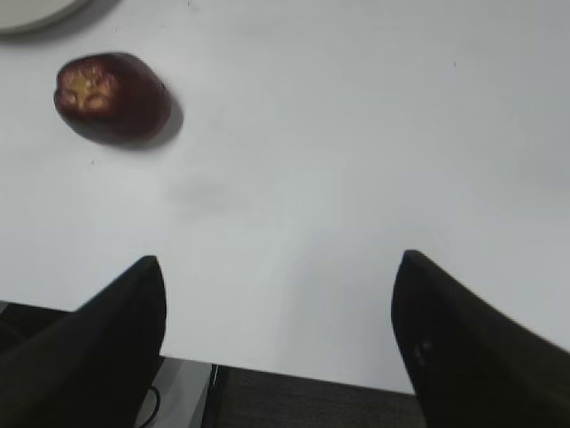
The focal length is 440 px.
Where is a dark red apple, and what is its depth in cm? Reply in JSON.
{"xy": [111, 97], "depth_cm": 27.8}
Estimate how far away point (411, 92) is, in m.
0.368
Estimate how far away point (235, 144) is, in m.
0.359
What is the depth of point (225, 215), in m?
0.354
